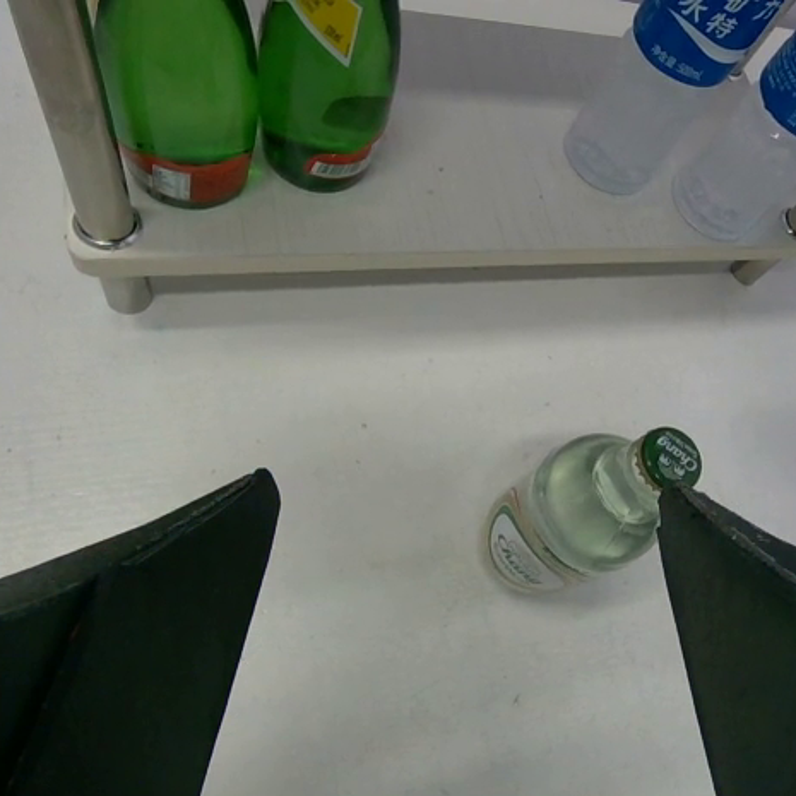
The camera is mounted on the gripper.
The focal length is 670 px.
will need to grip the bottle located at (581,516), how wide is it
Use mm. 61 millimeters
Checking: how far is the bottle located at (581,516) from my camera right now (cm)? 29.4 centimeters
